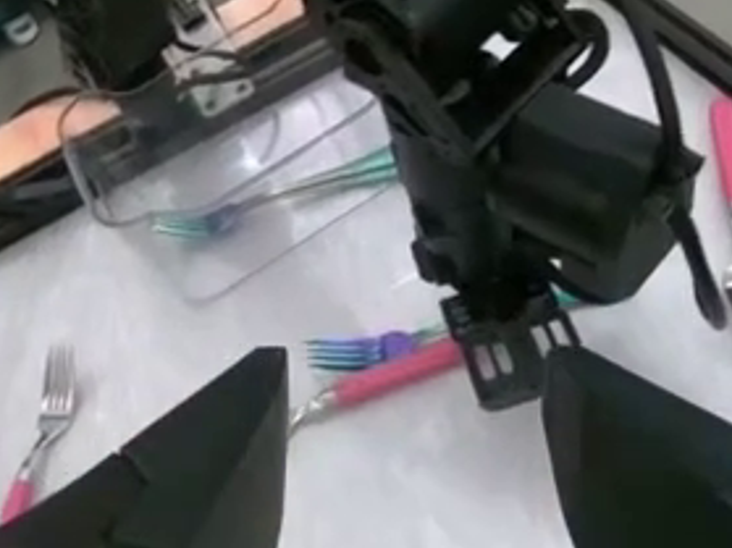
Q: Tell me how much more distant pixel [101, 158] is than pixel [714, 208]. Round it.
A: roughly 17 cm
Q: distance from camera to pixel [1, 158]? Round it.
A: roughly 79 cm
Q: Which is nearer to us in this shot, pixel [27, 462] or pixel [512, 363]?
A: pixel [512, 363]
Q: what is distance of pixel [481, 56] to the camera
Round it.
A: roughly 32 cm
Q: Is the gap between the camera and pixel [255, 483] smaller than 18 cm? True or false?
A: true
